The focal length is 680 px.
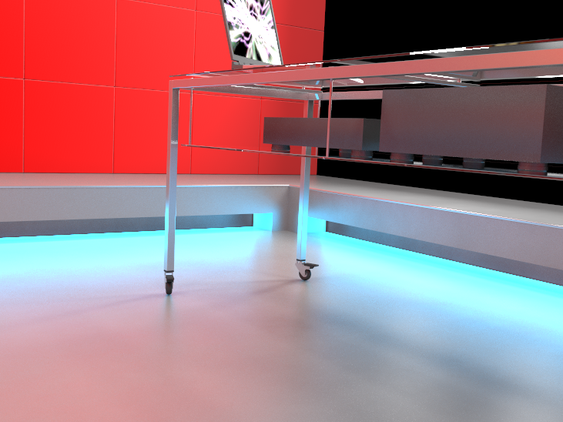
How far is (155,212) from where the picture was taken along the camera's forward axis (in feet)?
10.9

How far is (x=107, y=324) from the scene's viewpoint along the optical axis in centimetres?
183

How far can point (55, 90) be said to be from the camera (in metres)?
3.76

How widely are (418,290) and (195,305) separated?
0.82m

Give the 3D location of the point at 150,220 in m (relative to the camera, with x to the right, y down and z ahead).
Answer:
(-0.67, 0.05, 3.51)

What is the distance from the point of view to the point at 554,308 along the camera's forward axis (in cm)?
223

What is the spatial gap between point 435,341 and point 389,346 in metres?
0.14

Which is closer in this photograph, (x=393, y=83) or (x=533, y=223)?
(x=393, y=83)

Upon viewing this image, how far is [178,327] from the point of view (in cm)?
183

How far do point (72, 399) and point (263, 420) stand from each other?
0.37m

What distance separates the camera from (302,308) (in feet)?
6.84

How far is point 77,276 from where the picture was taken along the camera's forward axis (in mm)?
2383

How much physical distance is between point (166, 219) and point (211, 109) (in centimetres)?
224

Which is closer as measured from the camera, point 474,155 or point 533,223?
point 474,155

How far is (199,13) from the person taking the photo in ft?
13.7

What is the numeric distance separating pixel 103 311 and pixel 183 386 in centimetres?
62

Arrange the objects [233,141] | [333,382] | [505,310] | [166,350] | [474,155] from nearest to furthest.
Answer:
[474,155], [333,382], [166,350], [505,310], [233,141]

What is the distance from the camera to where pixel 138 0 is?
13.0 ft

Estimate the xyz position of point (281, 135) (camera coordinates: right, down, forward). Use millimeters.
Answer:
(0, -210, 1907)

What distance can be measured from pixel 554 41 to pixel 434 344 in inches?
37.7

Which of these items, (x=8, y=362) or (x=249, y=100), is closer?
(x=8, y=362)

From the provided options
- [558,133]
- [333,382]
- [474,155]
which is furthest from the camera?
[333,382]

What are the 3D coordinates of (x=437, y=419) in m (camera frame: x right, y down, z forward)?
(0.30, 0.40, 1.30)
